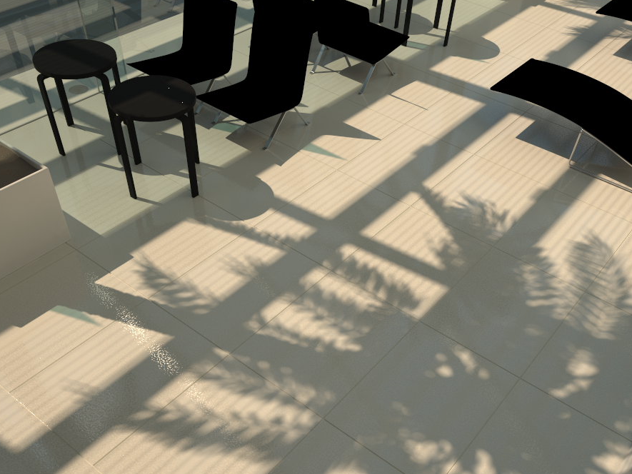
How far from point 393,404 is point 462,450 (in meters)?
0.53

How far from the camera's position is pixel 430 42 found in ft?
27.1

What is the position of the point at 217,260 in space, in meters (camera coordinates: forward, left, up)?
(4.94, 0.77, -0.19)

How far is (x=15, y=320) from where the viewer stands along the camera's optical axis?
4.36 metres

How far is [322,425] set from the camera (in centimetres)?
377

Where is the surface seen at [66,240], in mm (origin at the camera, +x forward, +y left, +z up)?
(5027, 1958, -34)

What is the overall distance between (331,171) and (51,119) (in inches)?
97.6

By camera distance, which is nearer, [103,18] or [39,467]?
[39,467]

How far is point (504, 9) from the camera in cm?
921

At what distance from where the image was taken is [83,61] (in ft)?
18.6

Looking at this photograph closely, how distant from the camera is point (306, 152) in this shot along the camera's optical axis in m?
6.20

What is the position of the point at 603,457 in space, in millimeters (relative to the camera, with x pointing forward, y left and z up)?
(3645, -1784, -1352)

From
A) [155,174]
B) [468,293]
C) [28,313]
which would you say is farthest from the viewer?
[155,174]

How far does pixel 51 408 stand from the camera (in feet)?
12.4

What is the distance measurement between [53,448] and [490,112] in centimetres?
546

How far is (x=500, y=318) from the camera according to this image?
4567 millimetres

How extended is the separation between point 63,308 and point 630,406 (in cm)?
398

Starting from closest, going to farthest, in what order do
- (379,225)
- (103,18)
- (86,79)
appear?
1. (379,225)
2. (103,18)
3. (86,79)

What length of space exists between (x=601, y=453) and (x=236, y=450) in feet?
7.45

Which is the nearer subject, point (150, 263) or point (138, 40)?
point (150, 263)

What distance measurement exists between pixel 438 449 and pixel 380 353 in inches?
32.7

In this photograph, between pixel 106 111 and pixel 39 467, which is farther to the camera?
pixel 106 111

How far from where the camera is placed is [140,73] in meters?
7.22
